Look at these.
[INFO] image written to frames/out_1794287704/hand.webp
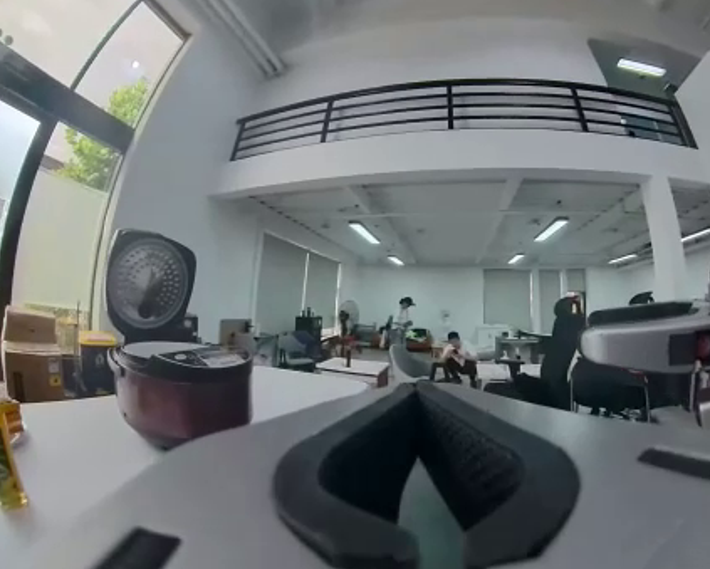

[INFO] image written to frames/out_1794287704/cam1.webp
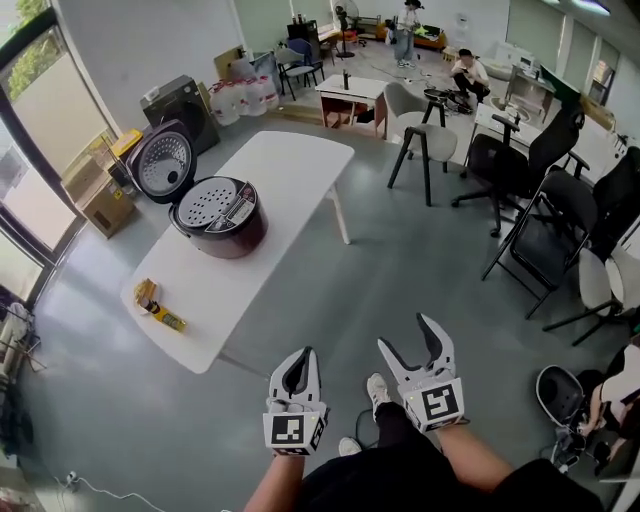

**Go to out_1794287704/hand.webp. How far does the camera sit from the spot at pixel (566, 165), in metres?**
Roughly 1.64 m.

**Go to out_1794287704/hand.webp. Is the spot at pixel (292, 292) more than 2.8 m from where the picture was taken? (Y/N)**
Y.

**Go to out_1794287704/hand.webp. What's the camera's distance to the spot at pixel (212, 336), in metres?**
Roughly 3.51 m.

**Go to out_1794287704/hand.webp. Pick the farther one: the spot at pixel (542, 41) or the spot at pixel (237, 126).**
The spot at pixel (237, 126).

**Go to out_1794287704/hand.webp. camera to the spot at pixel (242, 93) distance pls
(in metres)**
Roughly 3.32 m.

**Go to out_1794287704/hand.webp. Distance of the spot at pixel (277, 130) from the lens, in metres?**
Roughly 3.14 m.

